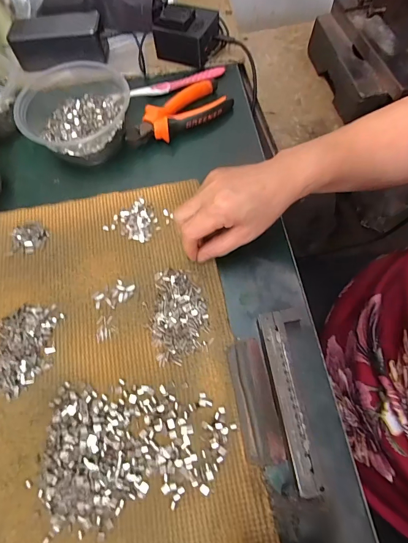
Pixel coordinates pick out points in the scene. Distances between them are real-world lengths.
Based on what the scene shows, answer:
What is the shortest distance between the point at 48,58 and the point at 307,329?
0.523 m

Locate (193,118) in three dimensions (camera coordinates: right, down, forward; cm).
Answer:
(-1.4, -20.1, 44.7)

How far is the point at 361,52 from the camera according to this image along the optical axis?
455 mm

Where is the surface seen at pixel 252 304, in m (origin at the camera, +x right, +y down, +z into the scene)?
(0.051, 0.035, 0.353)

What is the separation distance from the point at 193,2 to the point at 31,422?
680mm

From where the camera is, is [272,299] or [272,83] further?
[272,83]

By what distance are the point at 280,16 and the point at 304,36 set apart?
153mm

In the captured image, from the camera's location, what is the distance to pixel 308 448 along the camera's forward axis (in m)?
0.271

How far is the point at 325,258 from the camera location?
1.205 m

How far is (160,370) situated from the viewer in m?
0.324

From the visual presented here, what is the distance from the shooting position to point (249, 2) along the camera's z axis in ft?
2.114

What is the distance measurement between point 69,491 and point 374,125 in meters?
0.434

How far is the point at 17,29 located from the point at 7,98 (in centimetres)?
12.4

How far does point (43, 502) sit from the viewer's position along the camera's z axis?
0.925ft

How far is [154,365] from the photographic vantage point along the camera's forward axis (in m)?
0.326

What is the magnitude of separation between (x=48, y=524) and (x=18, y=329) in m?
0.172

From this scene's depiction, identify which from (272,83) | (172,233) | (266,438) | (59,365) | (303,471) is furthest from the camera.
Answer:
(272,83)

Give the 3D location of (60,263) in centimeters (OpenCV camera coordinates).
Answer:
(-15.9, -0.9, 37.8)

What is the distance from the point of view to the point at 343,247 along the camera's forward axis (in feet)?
3.918

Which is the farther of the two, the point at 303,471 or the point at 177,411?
the point at 177,411

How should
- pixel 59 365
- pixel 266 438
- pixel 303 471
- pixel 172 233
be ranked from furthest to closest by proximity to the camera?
pixel 172 233 → pixel 59 365 → pixel 266 438 → pixel 303 471

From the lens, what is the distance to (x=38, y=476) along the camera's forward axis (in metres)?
0.293

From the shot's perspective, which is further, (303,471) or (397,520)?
(397,520)
